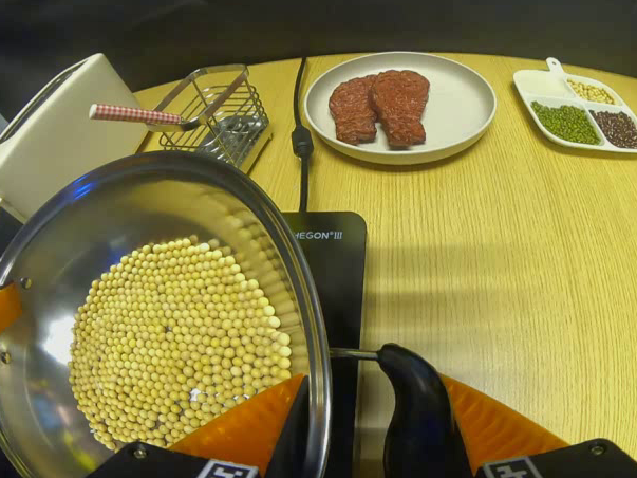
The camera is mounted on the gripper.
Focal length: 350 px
**In terms of distance to the camera, which is greater: the plate @ (461, 112) or the point at (239, 53)?**
The point at (239, 53)

**Tell me the distance from the camera to the point at (122, 425).**
Roughly 0.160 m

**Judging by depth only, is the point at (451, 290) nearer to the viewer than the point at (268, 390)?**
No

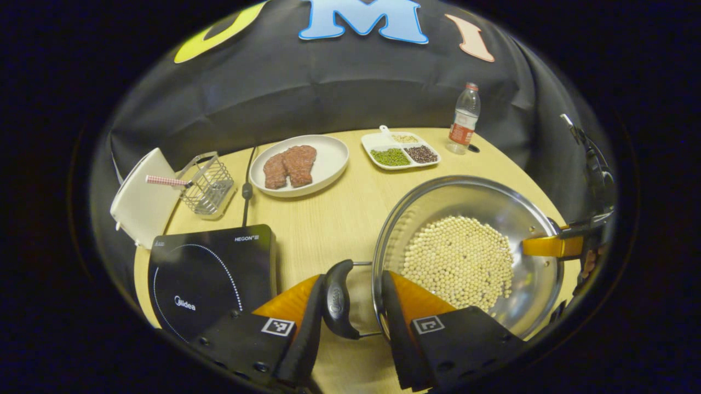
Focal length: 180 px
**In terms of distance to the camera, which is greater: the pale wooden table @ (339, 219) or the point at (429, 231)?**
The pale wooden table @ (339, 219)

**Tell me the distance from the camera to the point at (347, 297).**
Roughly 0.111 m

**Judging by depth only, is the point at (354, 93) nearer to the viewer than the point at (305, 202)?**
No

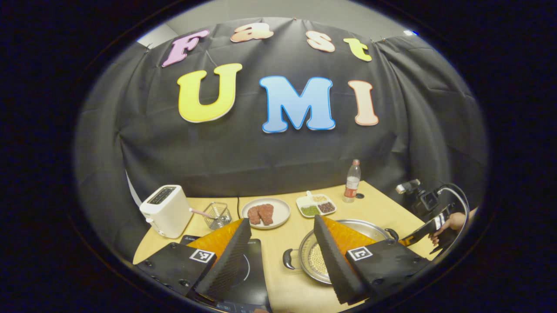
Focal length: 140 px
**In terms of distance to the camera, which is greater: the white toaster @ (166, 211) or the point at (303, 123)?**
The point at (303, 123)

**Tell me the distance from the camera to the pale wooden table @ (383, 204).**
Roughly 0.502 m

**Judging by depth only, is the point at (323, 97) nearer to the viewer than the point at (339, 248)?**
No

